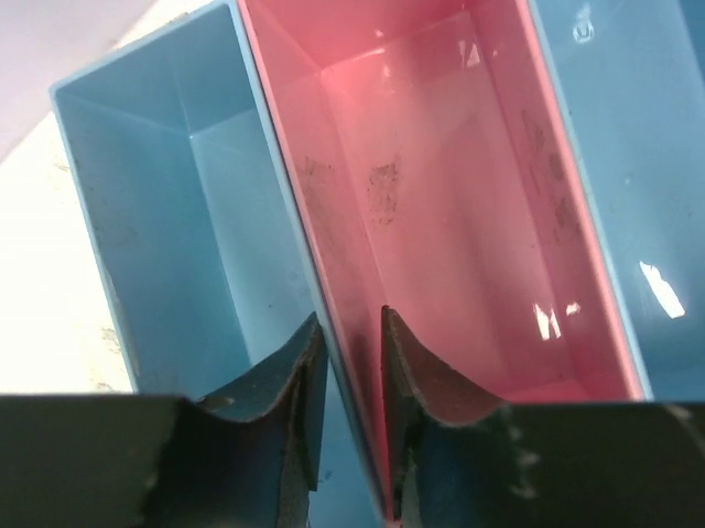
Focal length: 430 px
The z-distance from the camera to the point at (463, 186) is 17.7 centimeters.
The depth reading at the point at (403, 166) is 18.2 centimeters.
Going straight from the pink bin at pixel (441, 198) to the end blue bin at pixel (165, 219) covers 11.4 centimeters.
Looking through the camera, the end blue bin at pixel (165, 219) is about 17.8 centimeters away.
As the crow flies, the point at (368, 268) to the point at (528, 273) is 6.4 centimeters.
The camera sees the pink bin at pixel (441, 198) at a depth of 17.9 centimeters.
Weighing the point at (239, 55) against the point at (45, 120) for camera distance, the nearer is the point at (239, 55).
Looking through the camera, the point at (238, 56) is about 15.8 centimeters away.
